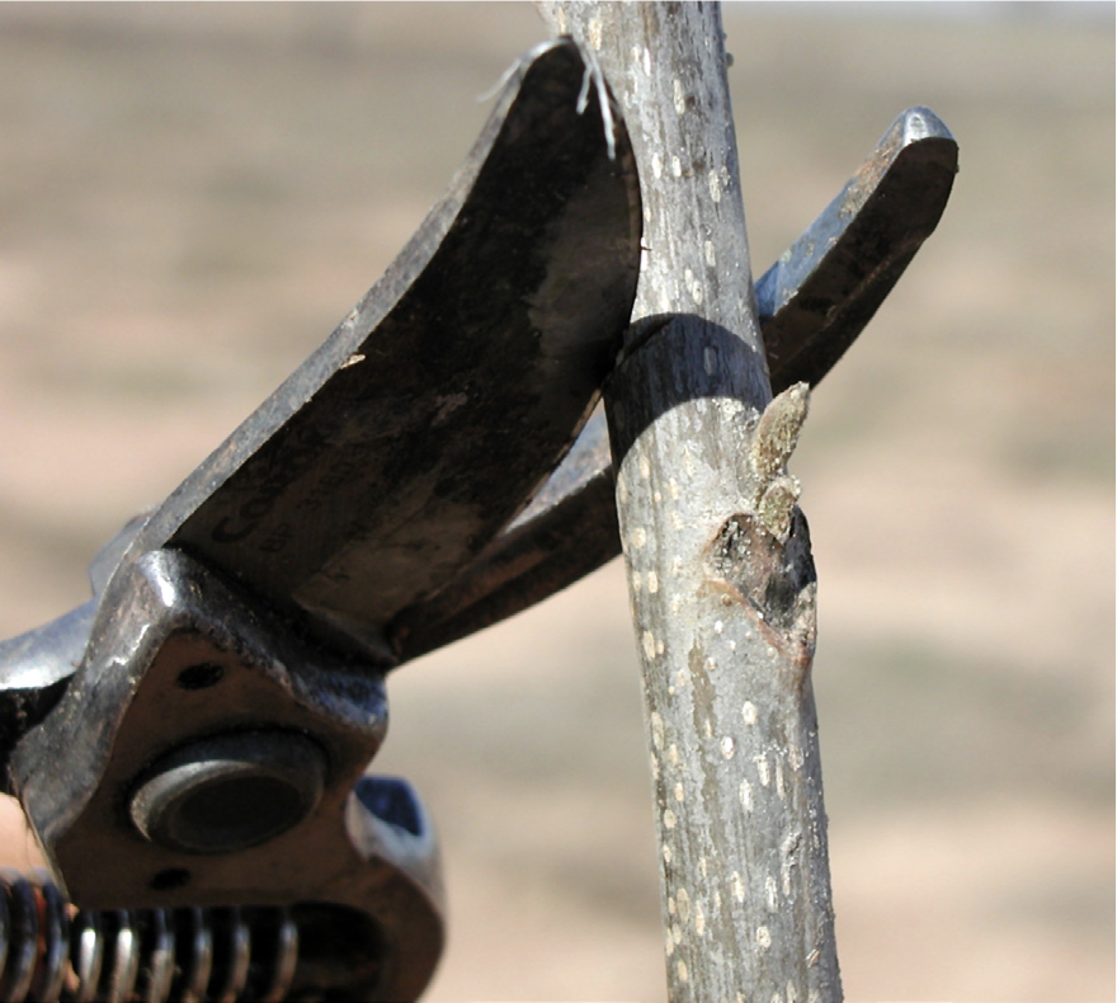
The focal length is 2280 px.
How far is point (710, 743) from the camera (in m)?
0.146
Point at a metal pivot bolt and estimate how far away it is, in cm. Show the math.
Location: (229, 791)
Edge pixels: (132, 819), (325, 766)
Apparent size = √((325 - 132)² + (819 - 766)²) = 200 px
True size ≈ 1.5 cm
Distance = focal length · true size / apparent size = 2280 · 1.5 / 200 = 17.1 cm
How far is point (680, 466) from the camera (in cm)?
14.9
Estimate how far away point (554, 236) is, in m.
0.143
